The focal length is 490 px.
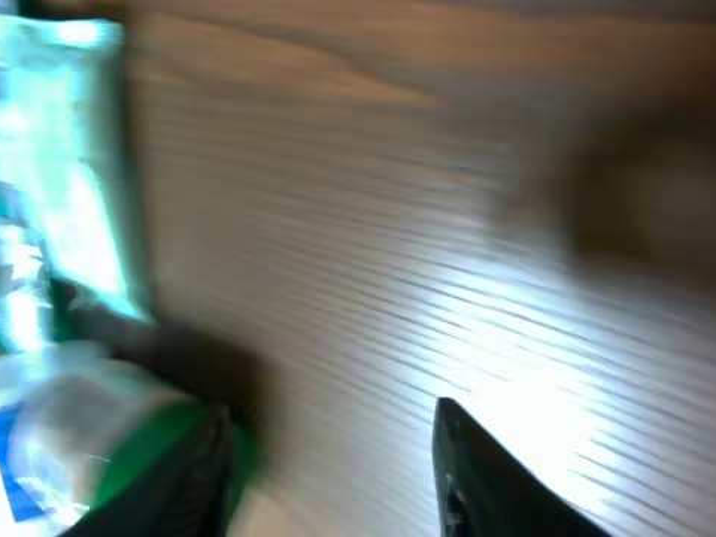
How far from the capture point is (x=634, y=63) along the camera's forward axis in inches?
3.93

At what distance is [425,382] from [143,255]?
0.146 metres

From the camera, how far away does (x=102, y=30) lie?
18.3 cm

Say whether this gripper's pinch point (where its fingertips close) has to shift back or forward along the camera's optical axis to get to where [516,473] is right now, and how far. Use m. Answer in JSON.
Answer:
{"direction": "back", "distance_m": 0.028}

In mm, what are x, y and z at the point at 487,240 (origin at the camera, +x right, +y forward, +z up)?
(33, 126, 7)

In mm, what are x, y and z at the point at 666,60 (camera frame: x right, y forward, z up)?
(59, 97, 40)

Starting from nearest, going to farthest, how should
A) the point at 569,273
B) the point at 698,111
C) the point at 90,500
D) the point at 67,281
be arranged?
the point at 698,111 → the point at 569,273 → the point at 90,500 → the point at 67,281

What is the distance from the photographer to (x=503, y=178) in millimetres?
120

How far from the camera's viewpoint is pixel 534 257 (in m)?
0.121

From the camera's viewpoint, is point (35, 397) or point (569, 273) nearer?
point (569, 273)

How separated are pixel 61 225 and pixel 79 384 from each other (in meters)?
0.075

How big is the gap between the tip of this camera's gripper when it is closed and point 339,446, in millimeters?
89

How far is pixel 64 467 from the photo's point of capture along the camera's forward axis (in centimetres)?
17.4

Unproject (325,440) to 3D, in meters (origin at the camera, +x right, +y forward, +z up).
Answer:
(-0.012, 0.181, -0.065)

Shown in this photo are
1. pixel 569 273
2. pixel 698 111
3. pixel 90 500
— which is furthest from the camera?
pixel 90 500

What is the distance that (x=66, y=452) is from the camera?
0.580 ft

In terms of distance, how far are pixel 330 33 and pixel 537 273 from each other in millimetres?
86

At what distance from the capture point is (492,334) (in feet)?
0.434

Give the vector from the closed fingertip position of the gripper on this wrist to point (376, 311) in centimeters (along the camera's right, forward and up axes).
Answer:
(1.3, 5.7, 2.1)

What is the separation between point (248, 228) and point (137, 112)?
0.075m

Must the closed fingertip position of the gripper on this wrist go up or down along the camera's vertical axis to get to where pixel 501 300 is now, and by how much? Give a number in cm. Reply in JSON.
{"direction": "up", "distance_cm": 2.6}

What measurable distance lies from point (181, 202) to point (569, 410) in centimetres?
15.6

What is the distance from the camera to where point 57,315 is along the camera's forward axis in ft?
0.907

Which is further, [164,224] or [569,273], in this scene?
[164,224]

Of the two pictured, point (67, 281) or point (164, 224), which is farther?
point (67, 281)

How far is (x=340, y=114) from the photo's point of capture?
14.1 cm

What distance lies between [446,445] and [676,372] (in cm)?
6.2
